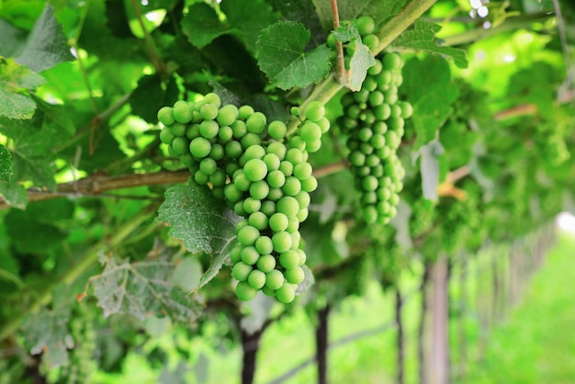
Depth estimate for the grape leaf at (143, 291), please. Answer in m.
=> ~0.592m.
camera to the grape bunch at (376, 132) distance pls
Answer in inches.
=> ~20.7in.
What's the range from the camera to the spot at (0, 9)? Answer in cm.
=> ~60.6cm.
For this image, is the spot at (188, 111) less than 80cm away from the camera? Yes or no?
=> Yes.
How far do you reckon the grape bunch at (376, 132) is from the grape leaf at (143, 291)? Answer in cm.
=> ~21.2cm.
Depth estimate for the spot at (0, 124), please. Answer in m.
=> ~0.509m.
